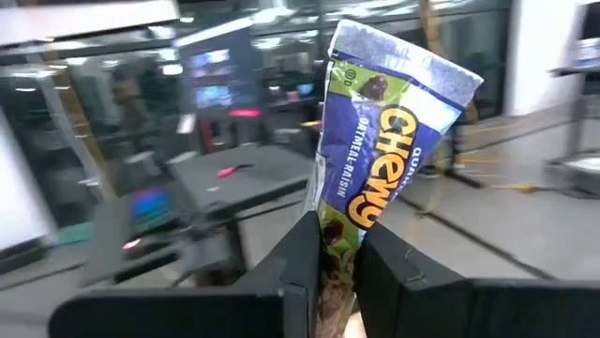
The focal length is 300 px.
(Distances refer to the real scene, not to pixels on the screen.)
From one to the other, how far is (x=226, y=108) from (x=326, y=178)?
1069mm

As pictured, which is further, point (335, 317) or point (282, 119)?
point (282, 119)

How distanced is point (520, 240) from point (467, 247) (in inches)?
13.91

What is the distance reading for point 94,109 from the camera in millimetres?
2723

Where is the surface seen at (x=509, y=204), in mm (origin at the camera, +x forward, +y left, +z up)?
(2478, -1683, -275)

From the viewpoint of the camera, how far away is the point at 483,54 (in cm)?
406.1

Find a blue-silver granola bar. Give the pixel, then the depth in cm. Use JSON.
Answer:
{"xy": [384, 161], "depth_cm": 8.0}

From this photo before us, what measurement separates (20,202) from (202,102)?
2.416 metres

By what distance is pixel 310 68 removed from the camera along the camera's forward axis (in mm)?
3264

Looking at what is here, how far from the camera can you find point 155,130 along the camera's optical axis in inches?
114.23

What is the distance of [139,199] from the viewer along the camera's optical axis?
1236 mm

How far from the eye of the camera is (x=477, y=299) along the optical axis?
0.037m

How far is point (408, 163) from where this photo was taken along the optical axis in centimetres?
8.0

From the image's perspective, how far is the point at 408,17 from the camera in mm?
3455

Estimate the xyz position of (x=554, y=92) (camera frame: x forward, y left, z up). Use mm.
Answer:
(4231, -3510, 1093)

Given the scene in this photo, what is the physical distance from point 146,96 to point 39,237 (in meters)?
1.533

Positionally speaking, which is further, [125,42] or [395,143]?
[125,42]
